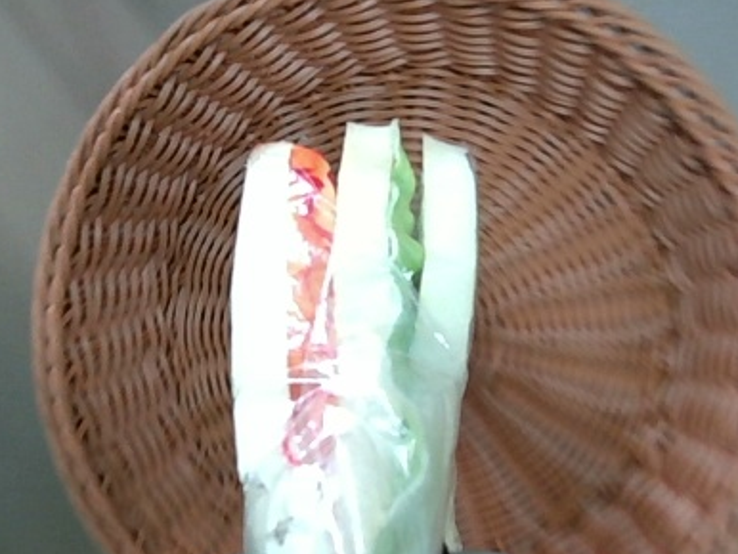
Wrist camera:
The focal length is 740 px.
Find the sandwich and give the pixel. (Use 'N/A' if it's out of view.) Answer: (352, 354)
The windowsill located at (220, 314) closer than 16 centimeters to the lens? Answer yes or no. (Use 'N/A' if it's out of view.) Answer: N/A
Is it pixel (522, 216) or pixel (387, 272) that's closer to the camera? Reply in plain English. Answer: Depth-wise, of pixel (522, 216) and pixel (387, 272), the nearer is pixel (387, 272).
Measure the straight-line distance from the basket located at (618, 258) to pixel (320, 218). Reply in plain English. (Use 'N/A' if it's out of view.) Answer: Taking depth into account, the basket located at (618, 258) and pixel (320, 218) are 19.2 centimeters apart.
